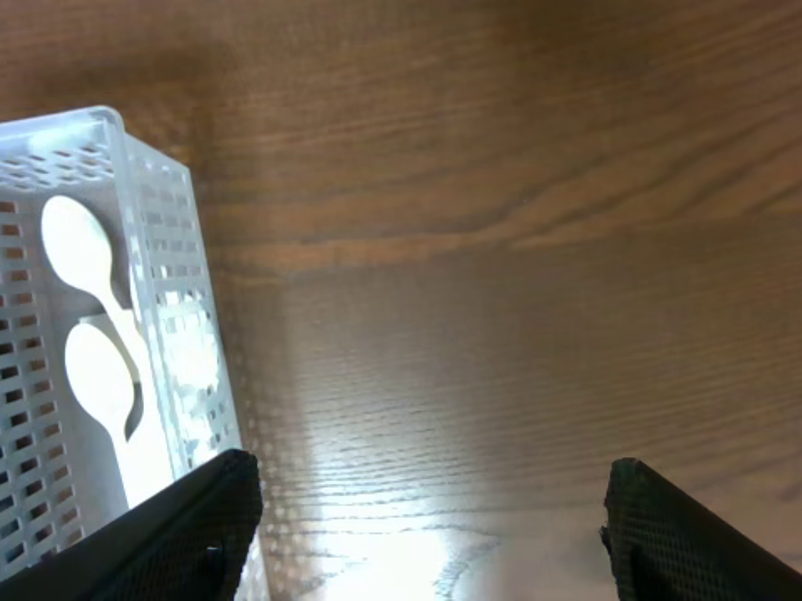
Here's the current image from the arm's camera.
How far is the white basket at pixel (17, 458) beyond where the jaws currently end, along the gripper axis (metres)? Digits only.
0.160
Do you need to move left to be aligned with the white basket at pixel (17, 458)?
Yes
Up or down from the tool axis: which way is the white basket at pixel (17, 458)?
down
